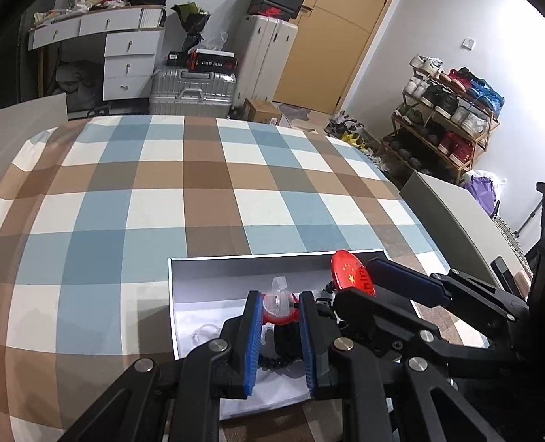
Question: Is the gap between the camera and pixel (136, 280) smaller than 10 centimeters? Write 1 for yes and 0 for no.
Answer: 0

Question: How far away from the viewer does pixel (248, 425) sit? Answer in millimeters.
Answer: 126 millimeters.

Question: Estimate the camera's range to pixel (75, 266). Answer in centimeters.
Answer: 16.7 centimeters.

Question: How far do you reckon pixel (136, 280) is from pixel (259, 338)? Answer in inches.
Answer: 5.7 inches.

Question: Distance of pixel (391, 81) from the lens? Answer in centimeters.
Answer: 170.2 centimeters.

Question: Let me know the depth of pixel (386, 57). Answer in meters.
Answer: 1.696 meters.

